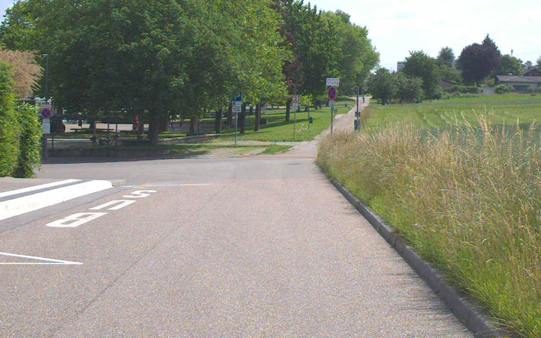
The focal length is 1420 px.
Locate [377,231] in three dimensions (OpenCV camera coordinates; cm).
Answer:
(155, 90, 2062)

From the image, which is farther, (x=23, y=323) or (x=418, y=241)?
(x=418, y=241)

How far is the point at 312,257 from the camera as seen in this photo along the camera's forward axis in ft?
53.4

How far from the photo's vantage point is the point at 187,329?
1048 centimetres

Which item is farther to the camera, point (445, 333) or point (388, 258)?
point (388, 258)

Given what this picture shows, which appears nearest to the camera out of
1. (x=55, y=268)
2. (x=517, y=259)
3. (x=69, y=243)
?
(x=517, y=259)

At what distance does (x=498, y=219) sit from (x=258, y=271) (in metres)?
4.55

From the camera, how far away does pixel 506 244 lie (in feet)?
34.3

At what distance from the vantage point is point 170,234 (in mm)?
20082

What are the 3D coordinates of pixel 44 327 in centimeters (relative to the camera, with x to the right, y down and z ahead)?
(-166, 116, 1053)

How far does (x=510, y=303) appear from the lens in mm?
9503

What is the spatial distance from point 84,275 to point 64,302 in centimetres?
220

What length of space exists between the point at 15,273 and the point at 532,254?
22.5ft

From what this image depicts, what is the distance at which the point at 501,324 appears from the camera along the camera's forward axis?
950cm

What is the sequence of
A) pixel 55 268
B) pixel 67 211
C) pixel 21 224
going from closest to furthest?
pixel 55 268, pixel 21 224, pixel 67 211

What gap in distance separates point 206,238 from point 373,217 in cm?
543

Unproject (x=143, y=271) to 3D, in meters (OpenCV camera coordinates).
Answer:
(-1.31, 1.04, 14.72)

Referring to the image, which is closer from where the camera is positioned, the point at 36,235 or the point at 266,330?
the point at 266,330

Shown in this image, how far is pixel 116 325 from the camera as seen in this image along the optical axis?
35.0 ft

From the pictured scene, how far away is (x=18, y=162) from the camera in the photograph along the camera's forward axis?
39936 mm

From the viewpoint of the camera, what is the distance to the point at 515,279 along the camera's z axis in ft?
32.2

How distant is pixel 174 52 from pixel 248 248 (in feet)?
206

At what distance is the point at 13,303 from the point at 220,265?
146 inches
